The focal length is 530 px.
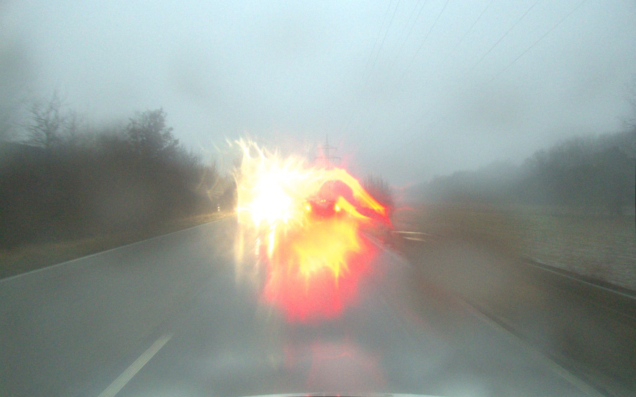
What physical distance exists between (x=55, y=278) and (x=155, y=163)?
91.2 feet

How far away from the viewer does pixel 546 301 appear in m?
7.47

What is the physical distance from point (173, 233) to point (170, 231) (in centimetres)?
54

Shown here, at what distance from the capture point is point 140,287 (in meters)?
8.82

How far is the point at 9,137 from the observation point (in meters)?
17.4

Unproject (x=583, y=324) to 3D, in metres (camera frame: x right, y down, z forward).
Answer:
(3.11, 1.48, 6.39)

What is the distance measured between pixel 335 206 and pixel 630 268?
570 inches

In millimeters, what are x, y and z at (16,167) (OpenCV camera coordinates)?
(-12267, -1059, 21404)

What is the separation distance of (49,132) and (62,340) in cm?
2986

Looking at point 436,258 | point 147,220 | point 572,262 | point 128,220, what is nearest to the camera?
point 572,262

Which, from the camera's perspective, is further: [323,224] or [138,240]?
[323,224]

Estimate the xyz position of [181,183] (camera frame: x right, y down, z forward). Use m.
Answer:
(-11.42, -0.90, 43.09)

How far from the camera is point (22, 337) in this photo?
587 cm

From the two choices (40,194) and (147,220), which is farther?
(147,220)

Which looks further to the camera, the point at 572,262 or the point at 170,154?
the point at 170,154

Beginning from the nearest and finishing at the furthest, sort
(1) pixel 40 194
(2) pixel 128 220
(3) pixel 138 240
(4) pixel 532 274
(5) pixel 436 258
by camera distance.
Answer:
(4) pixel 532 274
(5) pixel 436 258
(3) pixel 138 240
(1) pixel 40 194
(2) pixel 128 220

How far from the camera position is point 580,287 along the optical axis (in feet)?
20.7

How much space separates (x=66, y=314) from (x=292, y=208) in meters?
40.9

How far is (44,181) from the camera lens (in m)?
22.6

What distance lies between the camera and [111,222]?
87.4 ft

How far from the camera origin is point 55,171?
23.7 meters

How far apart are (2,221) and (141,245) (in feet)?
14.0

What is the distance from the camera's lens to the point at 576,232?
6.56 meters
